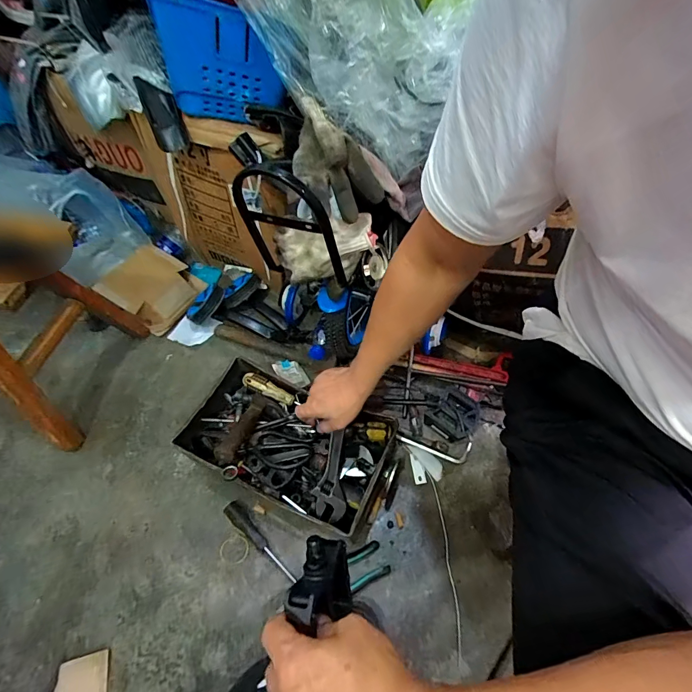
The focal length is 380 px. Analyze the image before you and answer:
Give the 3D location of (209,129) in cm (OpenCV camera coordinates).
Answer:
(-23.9, -38.2, 68.8)

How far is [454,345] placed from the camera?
875 millimetres

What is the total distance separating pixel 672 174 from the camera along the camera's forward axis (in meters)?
0.154

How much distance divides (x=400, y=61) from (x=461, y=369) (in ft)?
1.863

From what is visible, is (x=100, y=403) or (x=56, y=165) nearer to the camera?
(x=100, y=403)

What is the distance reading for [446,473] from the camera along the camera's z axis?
2.384 ft

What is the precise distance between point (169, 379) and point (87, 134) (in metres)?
0.606

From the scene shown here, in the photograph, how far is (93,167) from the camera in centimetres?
103.8

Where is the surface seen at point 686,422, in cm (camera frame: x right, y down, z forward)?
(23.0, 5.2, 24.7)

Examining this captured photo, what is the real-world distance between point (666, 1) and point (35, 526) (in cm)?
102.3

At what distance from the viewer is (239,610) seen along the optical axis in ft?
2.070

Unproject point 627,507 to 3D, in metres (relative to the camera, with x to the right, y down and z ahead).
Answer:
(0.201, 0.115, 0.261)

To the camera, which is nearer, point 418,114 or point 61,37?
point 418,114

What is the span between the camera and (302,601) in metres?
0.308

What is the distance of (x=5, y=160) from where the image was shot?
856 mm

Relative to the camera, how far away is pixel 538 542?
0.940 ft

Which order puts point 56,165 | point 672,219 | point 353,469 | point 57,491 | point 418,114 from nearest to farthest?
point 672,219, point 418,114, point 353,469, point 57,491, point 56,165

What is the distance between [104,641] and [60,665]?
0.185 feet

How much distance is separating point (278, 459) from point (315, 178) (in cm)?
46.0

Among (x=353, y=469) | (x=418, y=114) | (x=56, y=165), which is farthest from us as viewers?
(x=56, y=165)

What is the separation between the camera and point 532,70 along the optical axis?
0.552 feet

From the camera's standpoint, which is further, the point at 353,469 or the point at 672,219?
the point at 353,469

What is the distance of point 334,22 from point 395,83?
0.113 m
